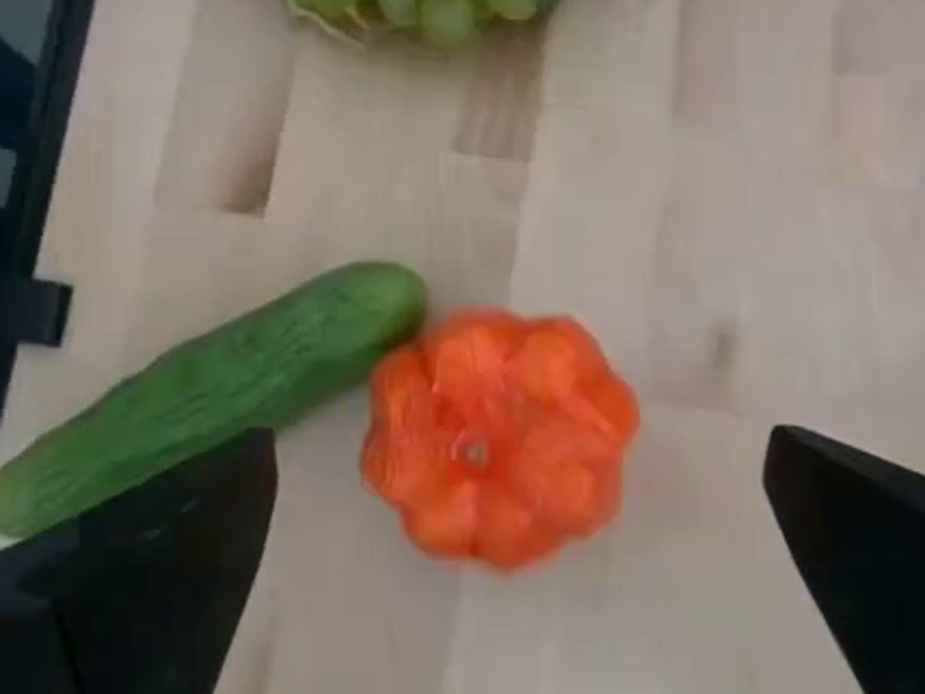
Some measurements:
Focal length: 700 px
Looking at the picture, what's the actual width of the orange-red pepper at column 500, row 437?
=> about 68 mm
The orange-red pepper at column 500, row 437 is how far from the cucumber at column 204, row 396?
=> about 99 mm
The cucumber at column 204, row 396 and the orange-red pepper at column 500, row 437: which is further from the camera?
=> the cucumber
